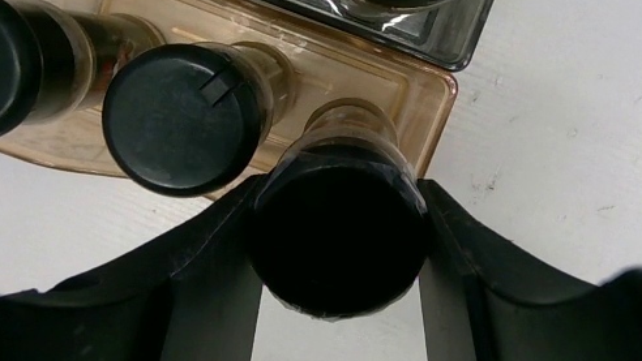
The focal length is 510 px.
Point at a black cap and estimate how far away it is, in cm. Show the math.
Position in the image: (183, 120)
Edge pixels: (103, 120), (262, 120)
Apparent size = 262 - 103 = 159 px
Real size: about 4.1 cm
Depth = focal length * real size / apparent size = 510 * 4.1 / 159 = 13.2 cm
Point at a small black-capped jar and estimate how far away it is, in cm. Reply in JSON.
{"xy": [30, 61], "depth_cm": 13.1}
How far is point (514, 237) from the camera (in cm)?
25.2
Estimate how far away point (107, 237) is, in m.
0.246
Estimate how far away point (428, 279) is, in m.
0.116
